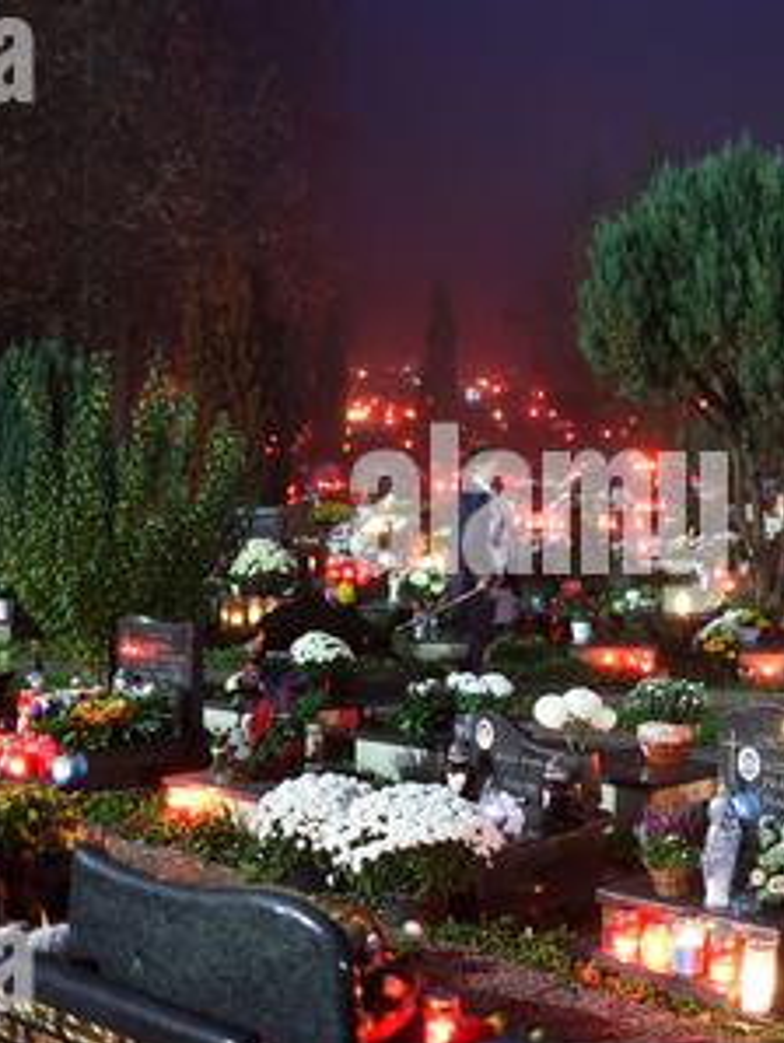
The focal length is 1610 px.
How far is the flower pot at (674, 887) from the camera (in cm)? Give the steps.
Edge pixels: (647, 877), (695, 877)
Real size ≈ 27.6 cm
Apparent size = 695 - 647 = 48 px
Distance = focal length * real size / apparent size = 1610 * 27.6 / 48 = 925.8 cm
